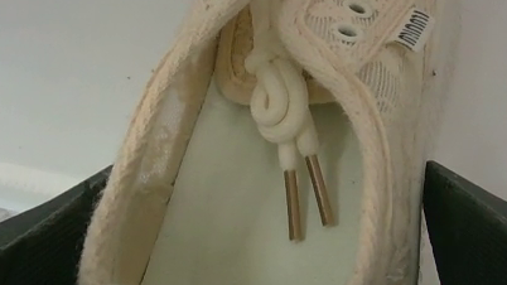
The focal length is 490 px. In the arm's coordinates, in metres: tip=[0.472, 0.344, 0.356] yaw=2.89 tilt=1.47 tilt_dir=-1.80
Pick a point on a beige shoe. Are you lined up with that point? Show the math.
Beige shoe: pixel (295, 130)
Spot straight below the gripper: (272, 174)
Error right in the image ≈ 0.010 m
Error up in the image ≈ -0.002 m
Image right, in the arm's axes = (cos(yaw), sin(yaw)) = (cos(2.89), sin(2.89)) = (-0.969, 0.249)
Image up, in the arm's axes = (-sin(yaw), cos(yaw)) = (-0.249, -0.969)
Move = error right × image right + error up × image up = 0.010 × (-0.969, 0.249) + (-0.002) × (-0.249, -0.969) = (-0.009, 0.004) m
Goal = tip + move = (0.472, 0.344) + (-0.009, 0.004) = (0.463, 0.348) m
Distance to move = √((-0.009)² + 0.004²) = 0.010 m
Lined up (within 0.02 m)? 0.010 < 0.02, so yes
